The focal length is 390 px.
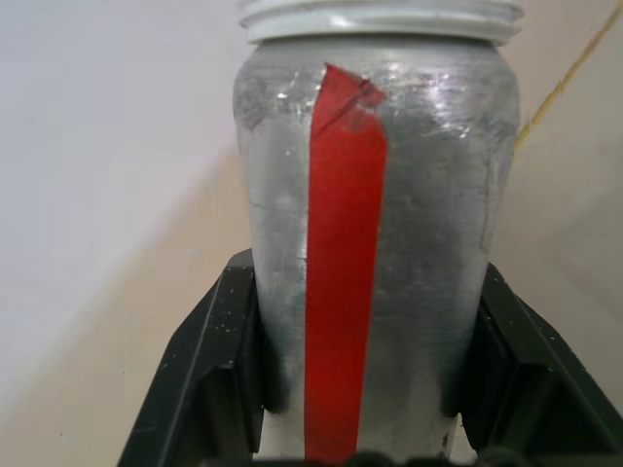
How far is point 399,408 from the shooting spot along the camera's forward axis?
6.6 centimetres

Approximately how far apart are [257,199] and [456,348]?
42mm

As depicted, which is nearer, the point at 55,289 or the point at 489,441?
the point at 489,441

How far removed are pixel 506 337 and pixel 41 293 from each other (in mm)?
554

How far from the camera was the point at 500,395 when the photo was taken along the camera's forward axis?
6.1cm

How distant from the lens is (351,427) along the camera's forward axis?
6.7cm

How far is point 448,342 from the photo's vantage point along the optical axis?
0.208ft

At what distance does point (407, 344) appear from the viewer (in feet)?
0.201

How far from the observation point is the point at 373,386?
0.064 meters

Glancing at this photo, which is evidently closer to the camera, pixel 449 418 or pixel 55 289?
pixel 449 418

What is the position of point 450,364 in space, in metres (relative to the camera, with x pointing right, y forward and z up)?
(0.024, 0.066, -0.022)

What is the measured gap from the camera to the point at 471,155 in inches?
2.18

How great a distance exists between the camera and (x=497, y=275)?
0.073 meters

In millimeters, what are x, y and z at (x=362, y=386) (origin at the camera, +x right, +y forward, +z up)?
(9, 64, -25)

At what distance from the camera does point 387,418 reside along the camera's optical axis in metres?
0.067

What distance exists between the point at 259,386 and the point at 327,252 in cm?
3.0

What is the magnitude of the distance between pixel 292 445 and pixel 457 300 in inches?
1.66

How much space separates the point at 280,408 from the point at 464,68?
0.214ft

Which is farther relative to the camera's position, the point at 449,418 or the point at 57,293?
the point at 57,293

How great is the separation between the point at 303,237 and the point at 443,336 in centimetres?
2.8

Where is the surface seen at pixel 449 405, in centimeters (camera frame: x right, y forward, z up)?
(2.6, 7.0, -3.2)
